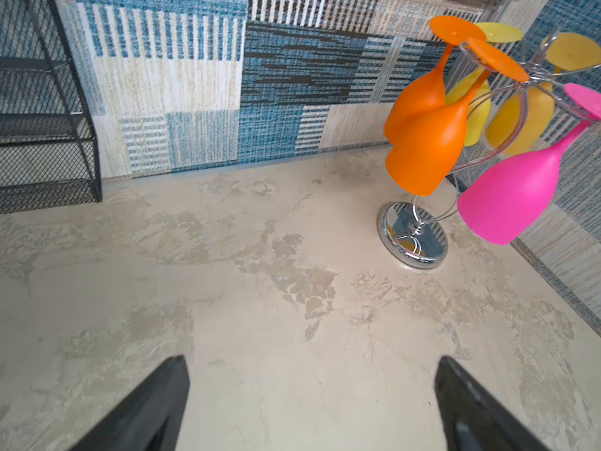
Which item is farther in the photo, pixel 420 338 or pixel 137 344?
pixel 420 338

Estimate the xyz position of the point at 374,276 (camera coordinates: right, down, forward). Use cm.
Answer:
(13.2, 8.3, 51.1)

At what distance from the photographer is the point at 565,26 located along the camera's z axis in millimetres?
525

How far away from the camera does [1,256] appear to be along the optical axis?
0.396 metres

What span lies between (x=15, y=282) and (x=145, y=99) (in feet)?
0.947

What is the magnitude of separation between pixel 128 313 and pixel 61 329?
69 millimetres

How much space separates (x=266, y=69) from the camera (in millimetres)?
510

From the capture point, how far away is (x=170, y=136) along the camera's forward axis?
0.521 m

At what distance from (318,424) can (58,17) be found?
522 mm

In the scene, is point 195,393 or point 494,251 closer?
point 195,393

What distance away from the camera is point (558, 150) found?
0.985 ft

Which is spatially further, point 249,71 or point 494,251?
point 494,251

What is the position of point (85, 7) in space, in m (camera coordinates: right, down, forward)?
(-0.262, -0.251, 0.350)

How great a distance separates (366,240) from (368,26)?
0.387 meters

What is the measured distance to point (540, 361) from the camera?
486 mm

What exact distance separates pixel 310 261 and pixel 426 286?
0.715 ft

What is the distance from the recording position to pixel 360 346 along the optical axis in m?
0.431

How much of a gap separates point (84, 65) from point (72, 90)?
43 mm

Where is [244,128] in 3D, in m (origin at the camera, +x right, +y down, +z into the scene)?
(-0.113, -0.184, 0.578)

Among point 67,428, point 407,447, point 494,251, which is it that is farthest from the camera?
point 494,251

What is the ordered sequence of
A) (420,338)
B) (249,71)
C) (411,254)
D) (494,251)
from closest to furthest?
(420,338) → (249,71) → (411,254) → (494,251)

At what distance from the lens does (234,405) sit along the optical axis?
35.5 centimetres

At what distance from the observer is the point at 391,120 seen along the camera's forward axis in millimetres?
465
